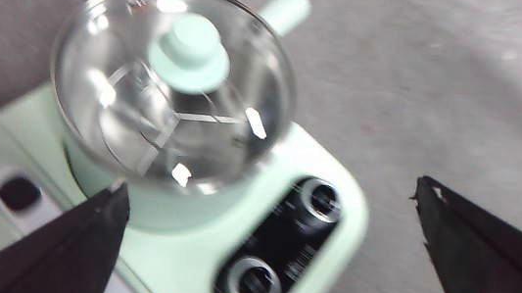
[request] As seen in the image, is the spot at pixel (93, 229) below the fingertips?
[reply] Yes.
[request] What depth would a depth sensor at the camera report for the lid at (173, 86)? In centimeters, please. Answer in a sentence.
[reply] The distance from the camera to the lid at (173, 86) comes out to 26.9 centimeters.
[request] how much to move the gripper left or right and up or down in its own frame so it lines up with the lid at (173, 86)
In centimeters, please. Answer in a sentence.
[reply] The sideways and vertical offset from the gripper's axis to the lid at (173, 86) is 6.2 centimeters to the left and 2.4 centimeters down.
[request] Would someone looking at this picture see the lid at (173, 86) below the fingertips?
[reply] No.
